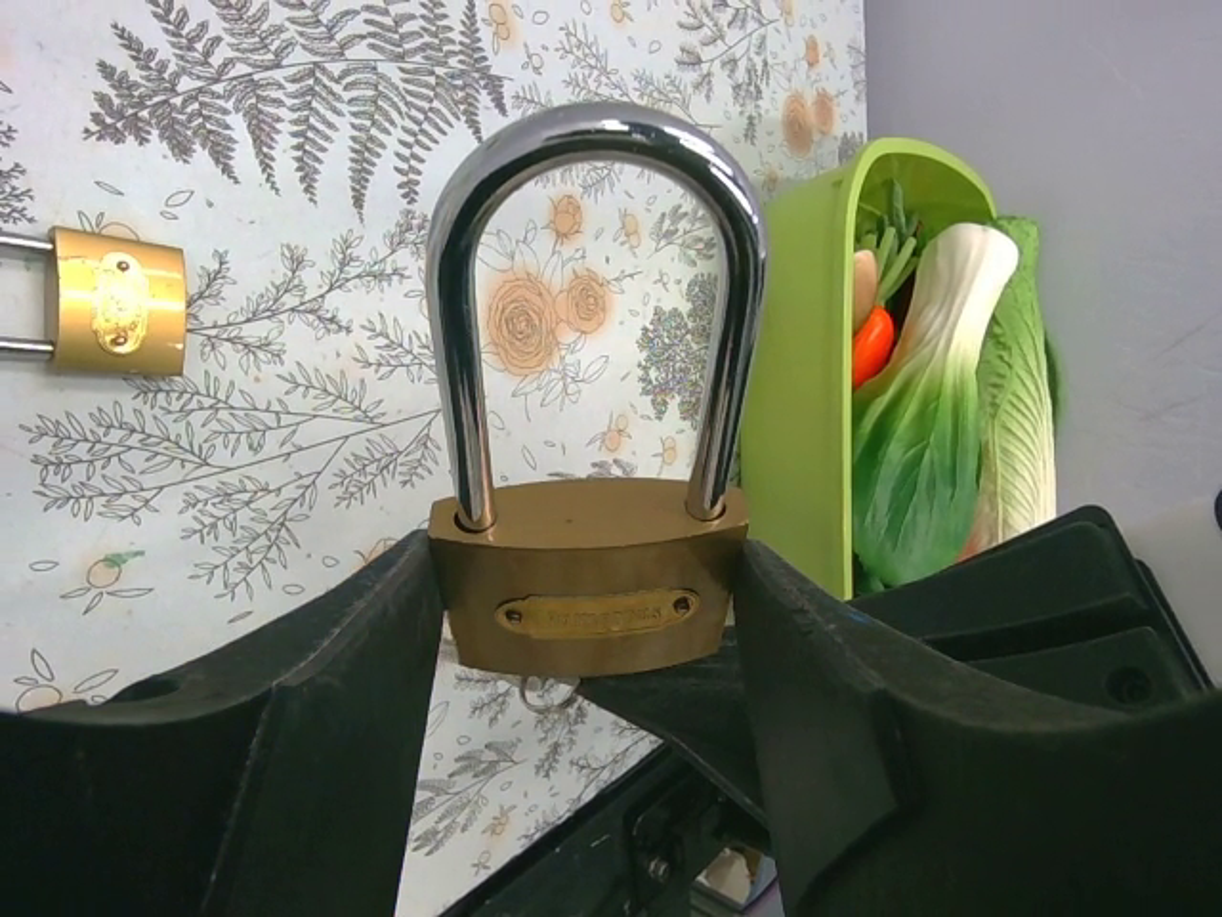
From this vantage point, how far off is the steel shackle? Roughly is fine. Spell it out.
Nine centimetres
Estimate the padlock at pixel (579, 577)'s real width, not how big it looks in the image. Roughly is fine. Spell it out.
Four centimetres
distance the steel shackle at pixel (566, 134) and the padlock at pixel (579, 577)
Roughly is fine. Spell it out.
Seven centimetres
